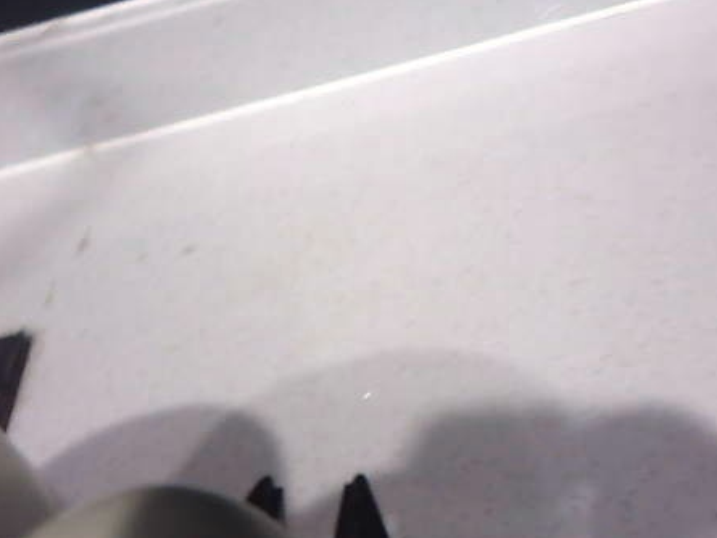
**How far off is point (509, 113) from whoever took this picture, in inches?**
~11 inches

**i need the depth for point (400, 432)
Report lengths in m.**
~0.20 meters

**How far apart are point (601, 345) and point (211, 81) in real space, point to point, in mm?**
~201 millimeters

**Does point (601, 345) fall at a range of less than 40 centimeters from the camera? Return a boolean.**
true

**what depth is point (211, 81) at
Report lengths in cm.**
~32 centimeters

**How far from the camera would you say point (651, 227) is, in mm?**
~225 millimeters

